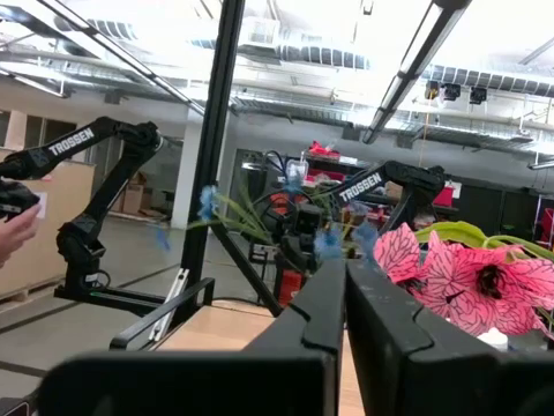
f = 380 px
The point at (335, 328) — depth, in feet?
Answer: About 0.2 feet.
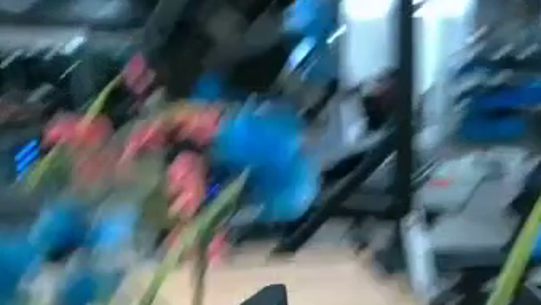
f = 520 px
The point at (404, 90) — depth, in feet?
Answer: About 2.6 feet.
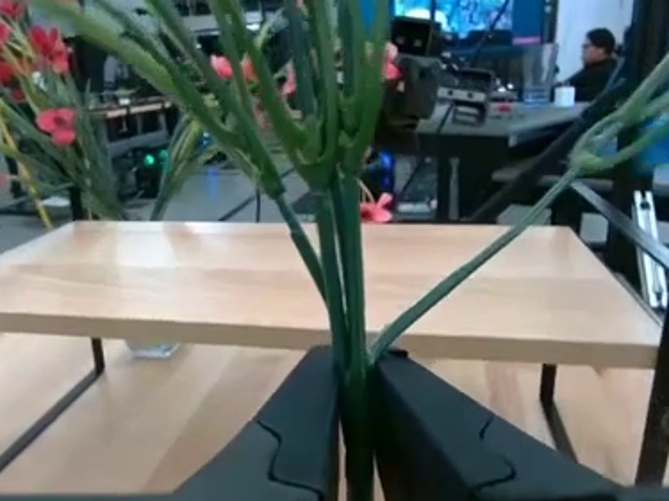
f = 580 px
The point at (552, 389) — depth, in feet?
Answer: About 1.6 feet.
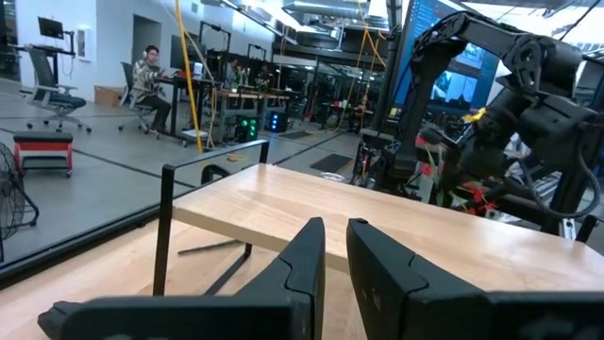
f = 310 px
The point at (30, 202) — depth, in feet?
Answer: About 6.0 feet.
